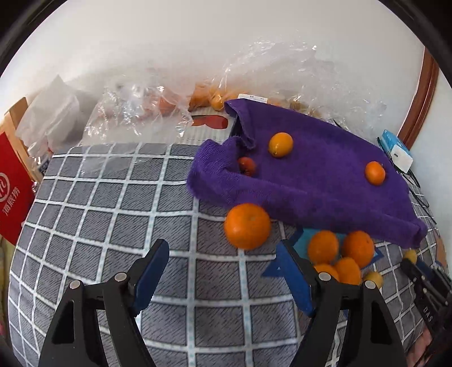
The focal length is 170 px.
Of the purple towel near (325, 181) and the grey checked cloth near (113, 226), the one farther from the camera is the purple towel.
The estimated width of the loose orange near (247, 226) is 3.9 cm.
The actual distance between the grey checked cloth near (113, 226) and the loose orange near (247, 226) is close to 12.6 cm.
The estimated depth of the loose orange near (247, 226) from the camera is 13.2 cm.
